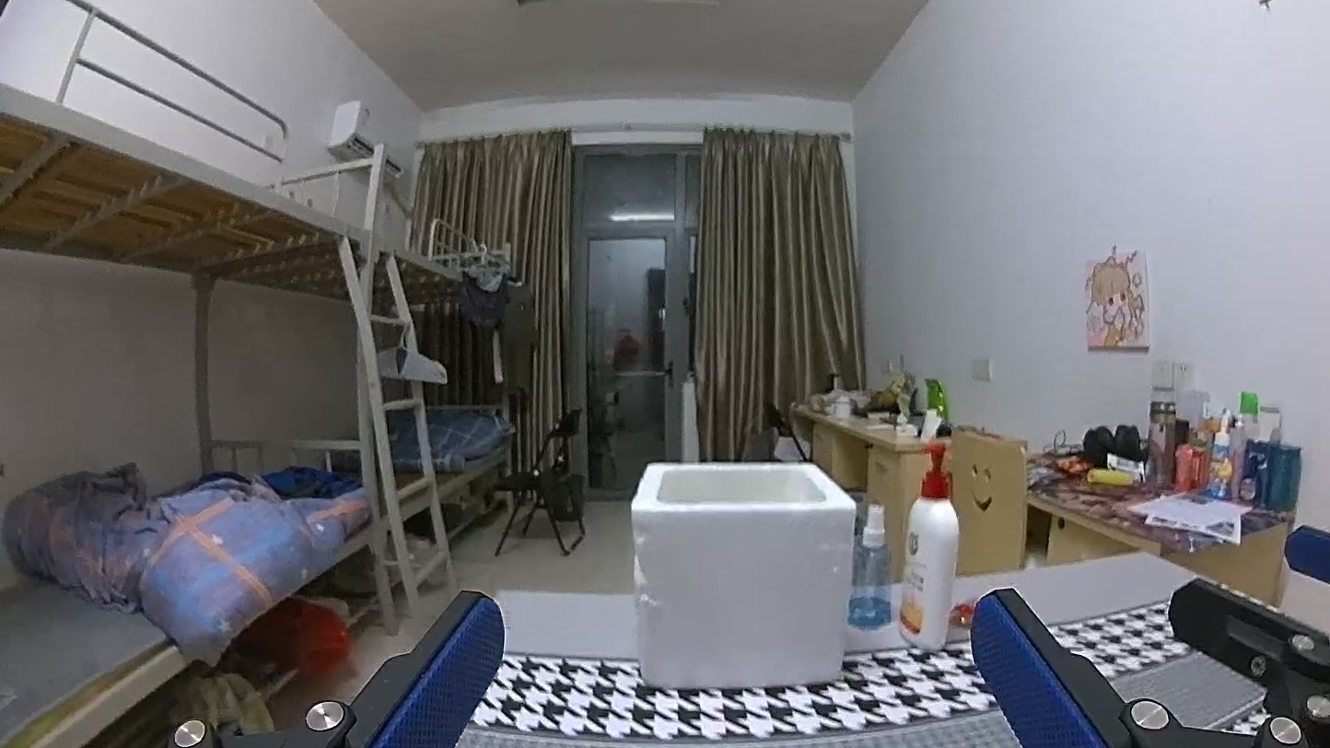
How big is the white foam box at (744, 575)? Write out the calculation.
Actual size ≈ 16.9 cm
Endpoints: (635, 575), (850, 575)
Size in the image = 850 − 635 = 215 px
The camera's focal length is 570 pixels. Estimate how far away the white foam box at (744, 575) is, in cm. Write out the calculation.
Distance = focal length × actual size / size in the image = 570 × 16.9 / 215 = 44.8 cm
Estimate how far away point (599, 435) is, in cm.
412.1
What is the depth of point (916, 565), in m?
0.50
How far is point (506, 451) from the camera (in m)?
3.65
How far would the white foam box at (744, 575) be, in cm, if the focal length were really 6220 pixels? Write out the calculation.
Distance = focal length × actual size / size in the image = 6220 × 16.9 / 215 = 488.9 cm
